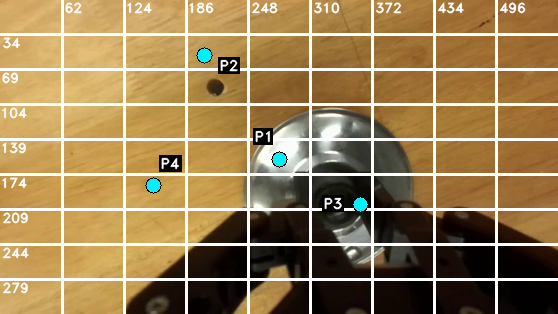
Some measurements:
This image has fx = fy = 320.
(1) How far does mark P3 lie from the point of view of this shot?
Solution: approximately 16.0 centimeters
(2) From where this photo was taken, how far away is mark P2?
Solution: approximately 17.0 centimeters
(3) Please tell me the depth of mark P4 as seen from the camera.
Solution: approximately 18.1 centimeters
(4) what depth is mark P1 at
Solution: approximately 17.2 centimeters
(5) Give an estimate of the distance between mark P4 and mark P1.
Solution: approximately 7.3 centimeters
